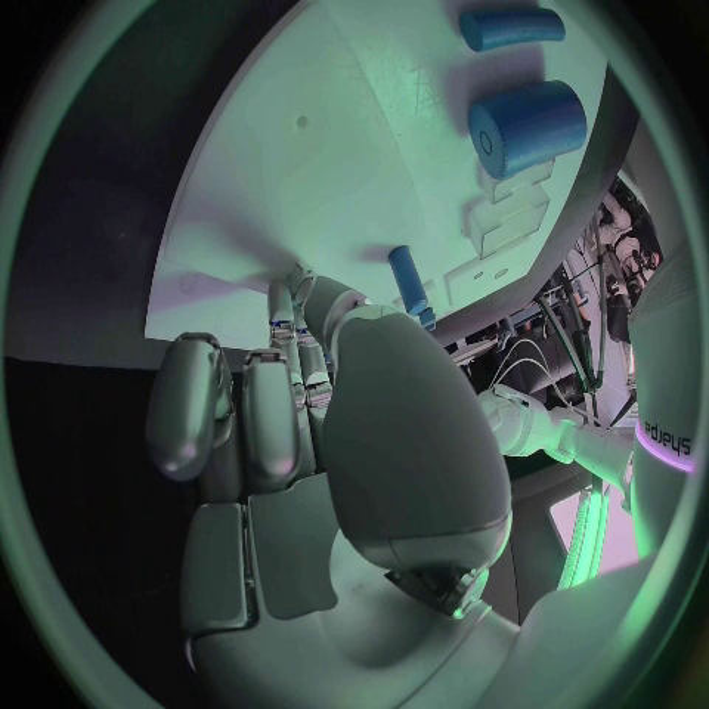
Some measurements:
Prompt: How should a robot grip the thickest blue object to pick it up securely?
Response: Grip around its curved sides

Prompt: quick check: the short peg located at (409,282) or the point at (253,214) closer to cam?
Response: the point at (253,214)

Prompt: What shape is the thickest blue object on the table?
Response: A cylinder

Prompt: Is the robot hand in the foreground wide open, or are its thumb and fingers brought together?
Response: The thumb and fingers look brought together rather than wide open.

